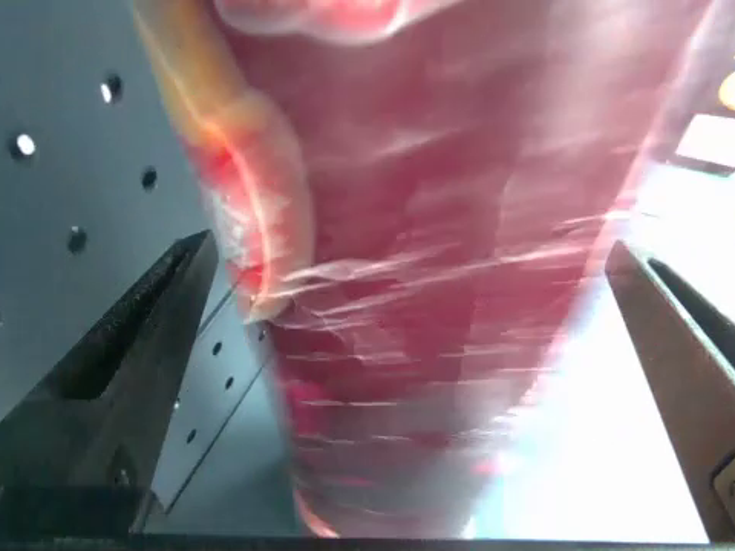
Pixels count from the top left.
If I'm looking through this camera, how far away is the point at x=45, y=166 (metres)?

0.126 metres

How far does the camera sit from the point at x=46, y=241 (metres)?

0.130 metres

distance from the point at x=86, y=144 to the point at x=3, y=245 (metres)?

0.033 metres

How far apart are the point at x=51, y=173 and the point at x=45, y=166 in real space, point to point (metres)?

0.002 metres

